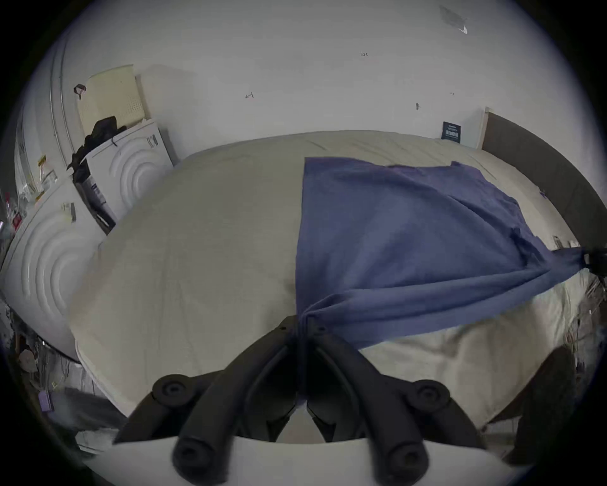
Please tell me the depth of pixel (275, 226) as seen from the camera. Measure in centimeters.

30.4 cm.

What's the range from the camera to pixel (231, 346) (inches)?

Depth: 6.8 in.

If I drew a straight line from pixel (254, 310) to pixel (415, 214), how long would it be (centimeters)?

Straight line: 27.1 cm.

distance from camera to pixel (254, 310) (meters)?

Looks like 0.205 m.

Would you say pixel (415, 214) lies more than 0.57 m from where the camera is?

No.

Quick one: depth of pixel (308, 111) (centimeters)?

Close to 82.2 cm.

